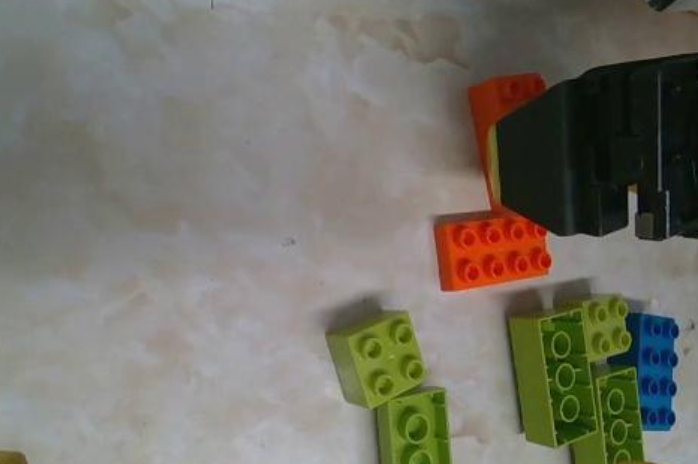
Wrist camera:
Input: Calculate the distance from the green brick located at (412, 419) to the orange lego located at (490, 250).
A) 3.9 cm B) 5.9 cm C) 2.5 cm D) 8.9 cm
Output: D
Input: How wide is the green square lego located at (376, 355) from the gripper's point of view?
A) 1.7 cm B) 3.5 cm
Output: B
Input: I'm wondering whether the orange lego located at (490, 250) is less wide than 8 cm.
A) Yes B) No
Output: A
Input: Out of the orange lego located at (490, 250) and the green square lego located at (376, 355), which one is the farther away?
A) the orange lego B) the green square lego
Output: A
